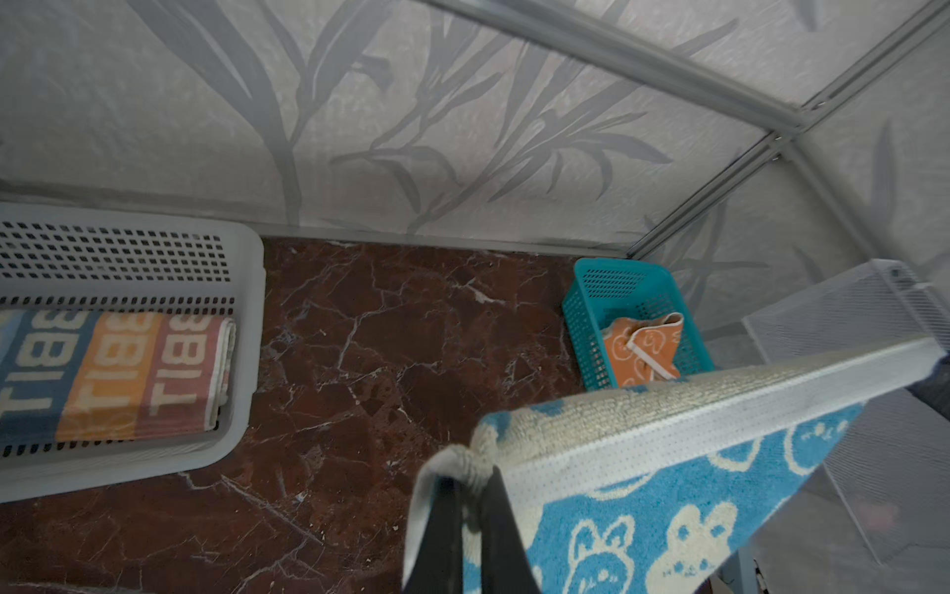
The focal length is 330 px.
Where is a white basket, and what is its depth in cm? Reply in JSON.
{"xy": [80, 258], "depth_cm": 39.6}
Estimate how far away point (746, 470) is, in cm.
16.9
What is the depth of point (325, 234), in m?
0.590
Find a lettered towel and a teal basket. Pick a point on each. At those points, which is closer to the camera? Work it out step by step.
Lettered towel: at (100, 374), depth ≈ 37.7 cm
Teal basket: at (618, 287), depth ≈ 72.4 cm
Compare the depths: 37.7 < 72.4
Closer: lettered towel
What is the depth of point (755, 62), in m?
0.490
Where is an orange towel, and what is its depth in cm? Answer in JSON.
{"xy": [641, 343], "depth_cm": 65.5}
